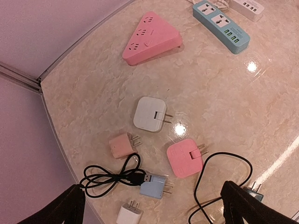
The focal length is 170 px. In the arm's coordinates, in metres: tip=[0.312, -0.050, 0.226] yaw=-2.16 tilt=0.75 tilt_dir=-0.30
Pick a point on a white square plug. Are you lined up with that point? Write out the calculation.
White square plug: pixel (149, 113)
Going straight down, the gripper lands at: (180, 167)
Error right in the picture ≈ -0.055 m
Error up in the picture ≈ 0.104 m
Picture right, in the arm's axes = (cos(yaw), sin(yaw)) = (cos(-2.16), sin(-2.16)) = (-0.556, -0.831)
Picture up, in the arm's axes = (-sin(yaw), cos(yaw)) = (0.831, -0.556)
Move = error right × picture right + error up × picture up = -0.055 × (-0.556, -0.831) + 0.104 × (0.831, -0.556) = (0.117, -0.012) m
Target = tip + move = (0.312, -0.050) + (0.117, -0.012) = (0.429, -0.062) m
Length of the move = √(0.117² + (-0.012)²) = 0.118 m
Lined up (within 0.02 m)? 0.118 ≥ 0.02, so no
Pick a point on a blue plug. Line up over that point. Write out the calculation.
Blue plug: pixel (153, 186)
Going straight down, the gripper lands at: (180, 167)
Error right in the picture ≈ -0.049 m
Error up in the picture ≈ -0.035 m
Picture right, in the arm's axes = (cos(yaw), sin(yaw)) = (cos(-2.16), sin(-2.16)) = (-0.556, -0.831)
Picture up, in the arm's axes = (-sin(yaw), cos(yaw)) = (0.831, -0.556)
Move = error right × picture right + error up × picture up = -0.049 × (-0.556, -0.831) + (-0.035) × (0.831, -0.556) = (-0.002, 0.060) m
Target = tip + move = (0.312, -0.050) + (-0.002, 0.060) = (0.310, 0.010) m
Length of the move = √((-0.002)² + 0.060²) = 0.060 m
Lined up before moving (within 0.02 m)? 0.060 ≥ 0.02, so no
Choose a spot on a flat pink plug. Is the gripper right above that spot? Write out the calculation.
Flat pink plug: pixel (184, 158)
Going straight down, the gripper lands at: (180, 167)
Error right in the picture ≈ 0.008 m
Error up in the picture ≈ 0.016 m
Picture right, in the arm's axes = (cos(yaw), sin(yaw)) = (cos(-2.16), sin(-2.16)) = (-0.556, -0.831)
Picture up, in the arm's axes = (-sin(yaw), cos(yaw)) = (0.831, -0.556)
Move = error right × picture right + error up × picture up = 0.008 × (-0.556, -0.831) + 0.016 × (0.831, -0.556) = (0.009, -0.016) m
Target = tip + move = (0.312, -0.050) + (0.009, -0.016) = (0.321, -0.066) m
Length of the move = √(0.009² + (-0.016)²) = 0.018 m
Lined up (within 0.02 m)? 0.018 < 0.02, so yes
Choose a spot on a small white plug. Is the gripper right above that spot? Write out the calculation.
Small white plug: pixel (128, 215)
Going straight down, the gripper lands at: (180, 167)
Error right in the picture ≈ -0.101 m
Error up in the picture ≈ -0.100 m
Picture right, in the arm's axes = (cos(yaw), sin(yaw)) = (cos(-2.16), sin(-2.16)) = (-0.556, -0.831)
Picture up, in the arm's axes = (-sin(yaw), cos(yaw)) = (0.831, -0.556)
Move = error right × picture right + error up × picture up = -0.101 × (-0.556, -0.831) + (-0.100) × (0.831, -0.556) = (-0.027, 0.140) m
Target = tip + move = (0.312, -0.050) + (-0.027, 0.140) = (0.285, 0.090) m
Length of the move = √((-0.027)² + 0.140²) = 0.143 m
Lined up (within 0.02 m)? 0.143 ≥ 0.02, so no
